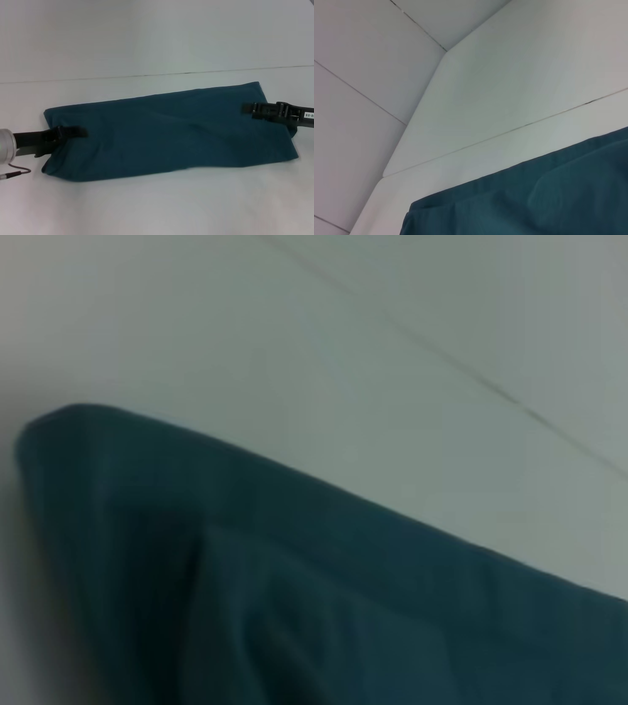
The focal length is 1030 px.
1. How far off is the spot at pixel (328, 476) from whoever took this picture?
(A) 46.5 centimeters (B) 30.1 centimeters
B
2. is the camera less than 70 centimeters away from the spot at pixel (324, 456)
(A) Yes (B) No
A
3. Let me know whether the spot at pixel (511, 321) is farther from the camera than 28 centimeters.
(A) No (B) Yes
B
